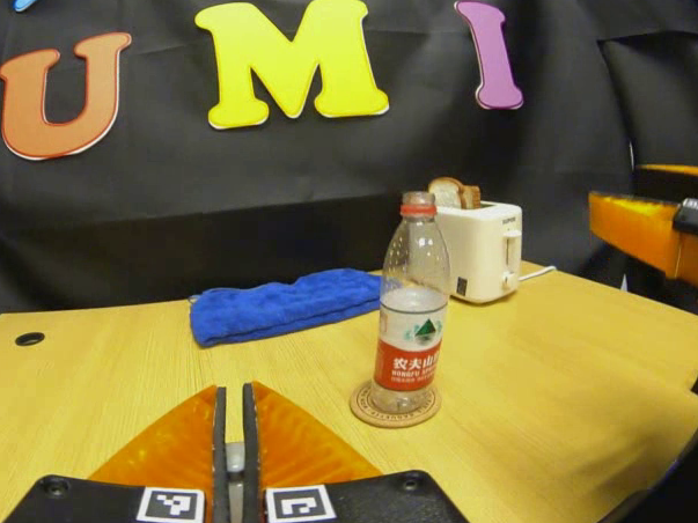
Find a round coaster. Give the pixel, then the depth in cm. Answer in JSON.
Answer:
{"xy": [395, 406], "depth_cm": 31.4}

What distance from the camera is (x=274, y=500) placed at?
7.1cm

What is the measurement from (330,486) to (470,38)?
0.868 m

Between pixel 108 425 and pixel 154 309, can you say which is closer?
pixel 108 425

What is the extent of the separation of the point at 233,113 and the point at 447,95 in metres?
0.426

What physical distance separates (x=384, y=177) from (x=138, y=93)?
48.6 cm

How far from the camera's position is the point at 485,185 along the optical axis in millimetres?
750

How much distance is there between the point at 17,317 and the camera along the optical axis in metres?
0.476

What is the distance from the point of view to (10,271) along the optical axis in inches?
19.53

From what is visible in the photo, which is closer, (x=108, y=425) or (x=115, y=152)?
(x=108, y=425)

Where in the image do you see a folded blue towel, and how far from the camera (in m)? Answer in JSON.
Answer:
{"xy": [286, 303], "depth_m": 0.545}

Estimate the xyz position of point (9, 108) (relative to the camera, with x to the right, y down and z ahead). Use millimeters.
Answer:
(-628, -341, 426)

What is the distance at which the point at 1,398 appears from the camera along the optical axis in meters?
0.251

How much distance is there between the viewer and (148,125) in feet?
1.740

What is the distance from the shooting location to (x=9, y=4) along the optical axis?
14.13 inches

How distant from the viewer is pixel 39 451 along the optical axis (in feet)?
0.659

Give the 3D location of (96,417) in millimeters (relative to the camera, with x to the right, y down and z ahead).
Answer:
(-233, 187, 275)

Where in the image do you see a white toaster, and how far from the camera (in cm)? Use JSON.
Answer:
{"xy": [479, 248], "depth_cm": 51.7}

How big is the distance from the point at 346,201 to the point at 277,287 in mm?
211

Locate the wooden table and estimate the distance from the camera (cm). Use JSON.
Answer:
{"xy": [21, 428], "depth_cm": 22.0}

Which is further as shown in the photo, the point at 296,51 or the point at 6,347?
the point at 296,51

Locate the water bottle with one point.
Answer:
[414, 311]
